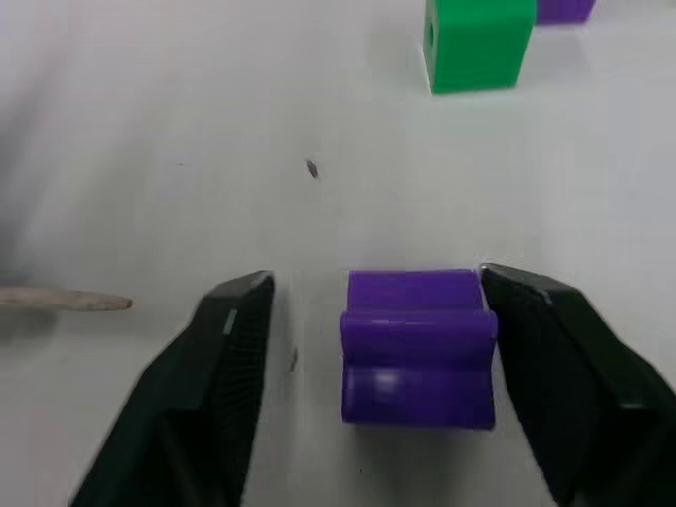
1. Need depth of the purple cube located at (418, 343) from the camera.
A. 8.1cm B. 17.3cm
A
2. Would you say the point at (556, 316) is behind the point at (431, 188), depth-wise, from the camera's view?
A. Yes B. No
B
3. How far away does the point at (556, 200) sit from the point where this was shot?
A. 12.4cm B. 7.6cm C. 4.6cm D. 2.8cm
A
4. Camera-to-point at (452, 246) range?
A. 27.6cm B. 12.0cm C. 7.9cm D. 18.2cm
B
